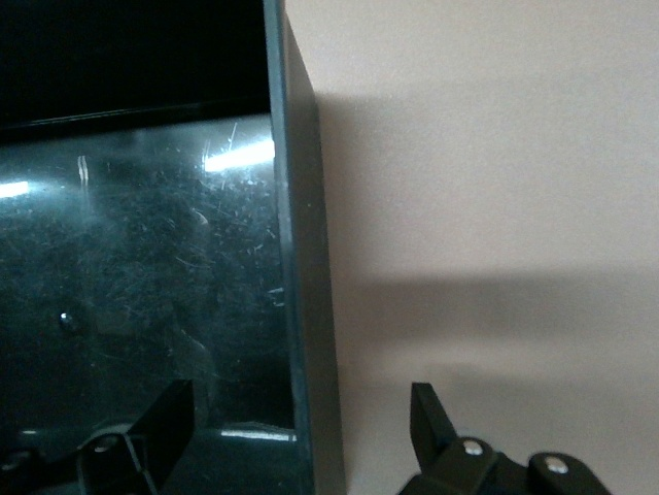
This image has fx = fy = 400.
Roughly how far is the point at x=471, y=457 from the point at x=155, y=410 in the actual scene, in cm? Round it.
That's roughly 10 cm.
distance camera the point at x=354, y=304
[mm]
Estimated at 200 mm.
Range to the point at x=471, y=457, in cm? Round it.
It's 10 cm away.
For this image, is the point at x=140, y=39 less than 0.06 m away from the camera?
no
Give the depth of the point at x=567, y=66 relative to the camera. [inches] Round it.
Estimated at 7 in.
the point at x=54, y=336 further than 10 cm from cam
yes
